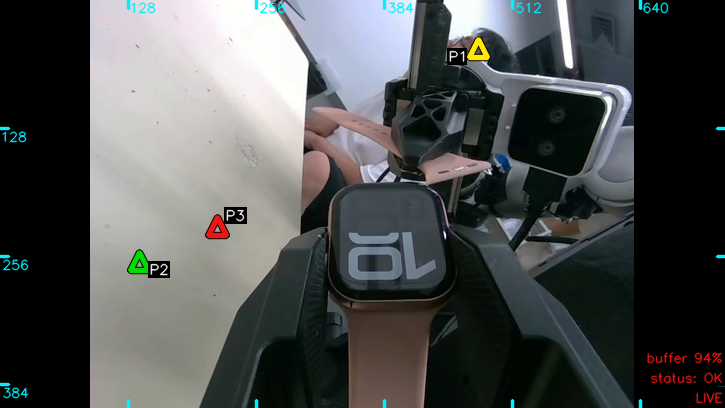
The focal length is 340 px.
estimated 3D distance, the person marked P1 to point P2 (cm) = 102
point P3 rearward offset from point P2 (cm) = 5
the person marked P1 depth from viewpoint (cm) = 94
